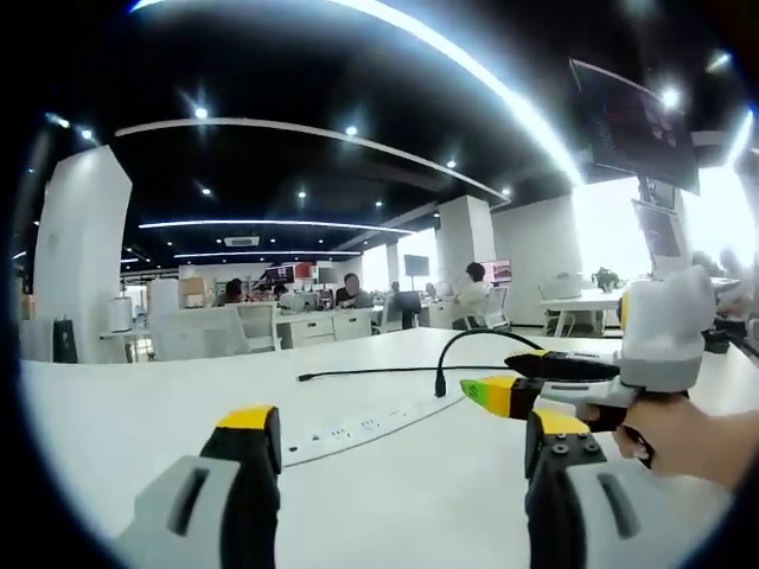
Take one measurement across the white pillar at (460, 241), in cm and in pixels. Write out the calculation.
Actual size ≈ 105.8 cm
Edges: (438, 244), (493, 238)
Size in pixels = √((493 − 438)² + (244 − 238)²) = 55 px
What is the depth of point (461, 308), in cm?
325.7
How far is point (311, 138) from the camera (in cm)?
250.1
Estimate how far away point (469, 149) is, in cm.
306.7
